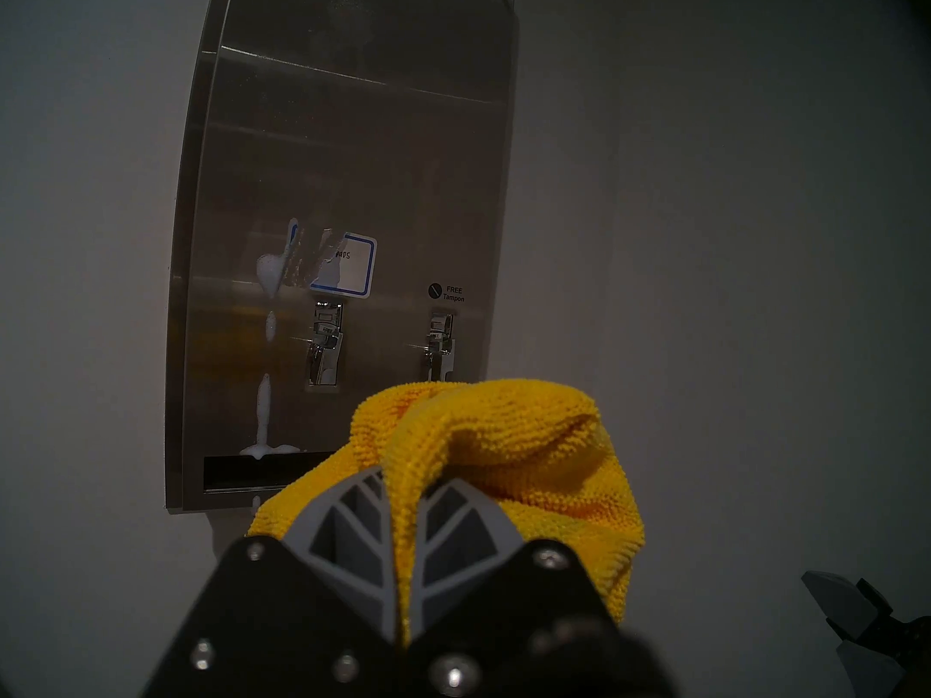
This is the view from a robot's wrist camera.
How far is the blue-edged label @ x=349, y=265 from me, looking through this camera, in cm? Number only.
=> 40.0
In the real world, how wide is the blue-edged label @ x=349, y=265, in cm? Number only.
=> 5.1
